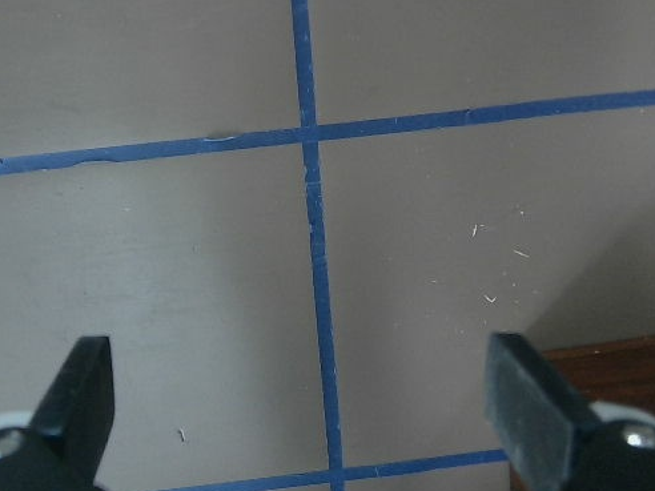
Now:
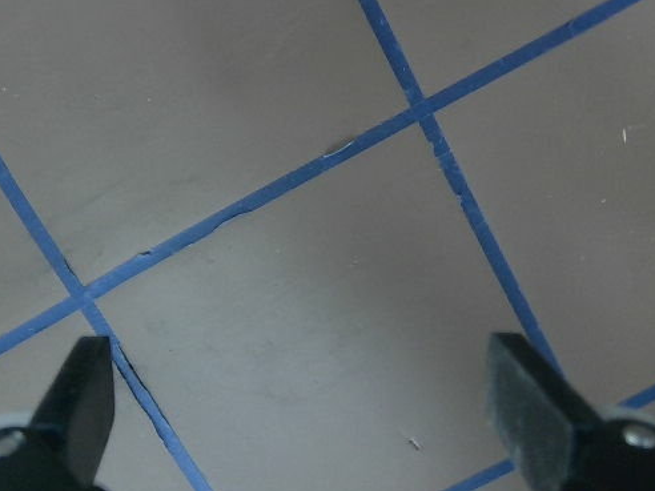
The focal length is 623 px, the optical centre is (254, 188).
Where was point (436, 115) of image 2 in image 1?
[320, 144]
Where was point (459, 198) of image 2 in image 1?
[311, 228]
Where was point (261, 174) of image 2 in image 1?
[138, 131]
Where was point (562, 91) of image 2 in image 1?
[437, 169]
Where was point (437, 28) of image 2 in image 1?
[351, 66]
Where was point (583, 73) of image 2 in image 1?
[461, 161]
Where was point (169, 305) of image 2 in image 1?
[1, 218]
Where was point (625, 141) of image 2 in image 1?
[472, 236]
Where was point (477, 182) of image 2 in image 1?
[332, 220]
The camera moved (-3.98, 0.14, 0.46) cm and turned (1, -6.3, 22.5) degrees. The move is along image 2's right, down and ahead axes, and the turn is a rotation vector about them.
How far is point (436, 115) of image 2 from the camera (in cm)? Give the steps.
In image 1: (320, 144)
Lens distortion: small
With the camera's turn undone = (320, 144) rotated by (-1, 6.3, -22.5) degrees = (368, 118)
Parallax in x = 368 − 436 = -68 px
Pixels from centre = 368 − 254 = 114 px
Depth = (focal length × move right − pixels from centre × move ahead) ÷ parallax = (623 × (-3.98) − 114 × 0.46) ÷ (-68) = (-2479.54 − 52.44) ÷ (-68) = -2531.98 ÷ (-68) = 37.2 cm
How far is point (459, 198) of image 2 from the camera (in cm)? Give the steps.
In image 1: (311, 228)
Lens distortion: small
With the camera's turn undone = (311, 228) rotated by (-1, 6.3, -22.5) degrees = (393, 201)
Parallax in x = 393 − 459 = -66 px
Pixels from centre = 393 − 254 = 139 px
Depth = (focal length × move right − pixels from centre × move ahead) ÷ parallax = (623 × (-3.98) − 139 × 0.46) ÷ (-66) = (-2479.54 − 63.94) ÷ (-66) = -2543.48 ÷ (-66) = 38.5 cm
